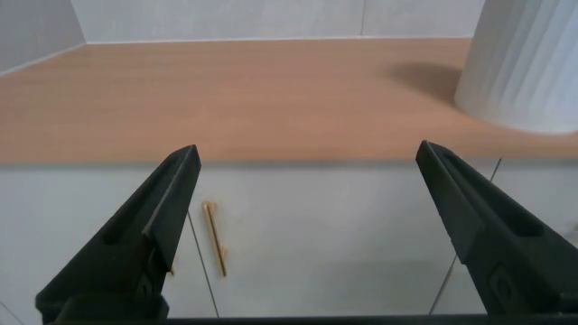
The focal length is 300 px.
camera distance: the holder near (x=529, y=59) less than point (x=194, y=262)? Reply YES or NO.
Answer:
YES
